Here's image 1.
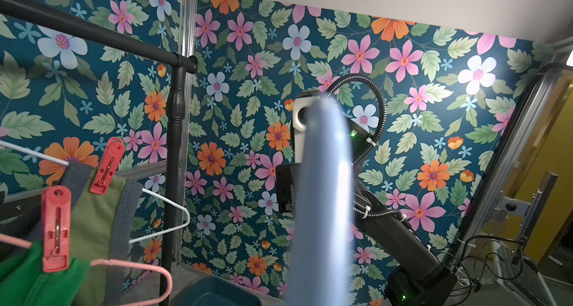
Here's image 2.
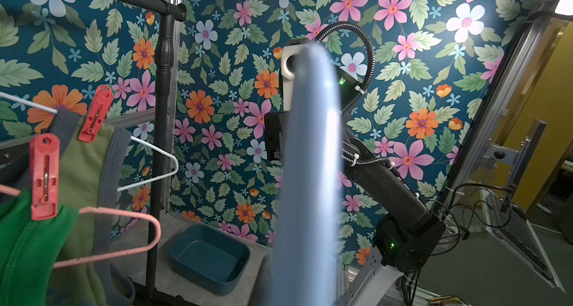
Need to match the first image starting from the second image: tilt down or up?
up
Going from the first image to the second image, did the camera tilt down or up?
down
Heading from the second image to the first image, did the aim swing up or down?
up
